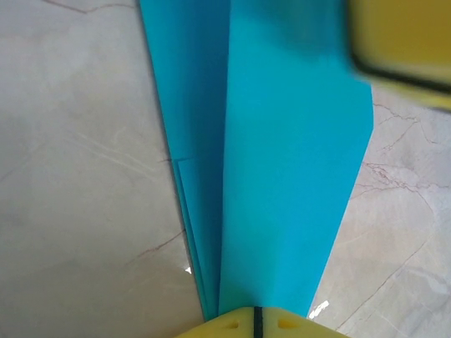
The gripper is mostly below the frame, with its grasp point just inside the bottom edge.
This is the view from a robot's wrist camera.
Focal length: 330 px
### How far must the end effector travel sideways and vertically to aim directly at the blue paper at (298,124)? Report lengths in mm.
13 mm right and 49 mm up

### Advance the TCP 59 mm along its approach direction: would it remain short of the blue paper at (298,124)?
No

